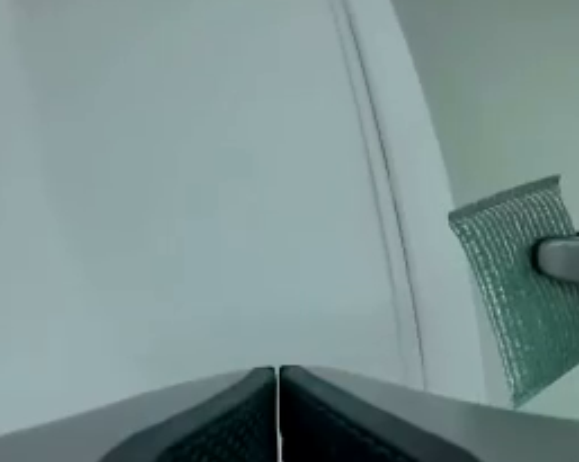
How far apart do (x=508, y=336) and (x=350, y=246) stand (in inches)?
14.91

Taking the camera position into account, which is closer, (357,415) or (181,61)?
(357,415)

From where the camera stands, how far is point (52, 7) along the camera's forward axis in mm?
717

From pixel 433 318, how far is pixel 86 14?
1.06 metres

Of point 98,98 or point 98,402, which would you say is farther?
point 98,98

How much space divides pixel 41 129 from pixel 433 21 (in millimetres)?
1111

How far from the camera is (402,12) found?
891mm

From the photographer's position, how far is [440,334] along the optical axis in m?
0.52

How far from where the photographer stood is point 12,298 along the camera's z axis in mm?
562

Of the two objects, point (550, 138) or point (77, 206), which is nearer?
point (77, 206)

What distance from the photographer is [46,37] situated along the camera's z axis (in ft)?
2.28

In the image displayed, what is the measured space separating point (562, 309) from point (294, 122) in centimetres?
53.9

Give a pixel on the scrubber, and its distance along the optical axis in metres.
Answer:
(530,287), 0.203 metres

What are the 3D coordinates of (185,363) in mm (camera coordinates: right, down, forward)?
(-170, 224, 536)

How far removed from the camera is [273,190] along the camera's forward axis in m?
0.61

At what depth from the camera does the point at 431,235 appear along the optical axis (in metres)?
0.56

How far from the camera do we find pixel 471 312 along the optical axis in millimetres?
530

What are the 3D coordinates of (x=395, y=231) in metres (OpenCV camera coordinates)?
(0.183, 0.001, 0.577)
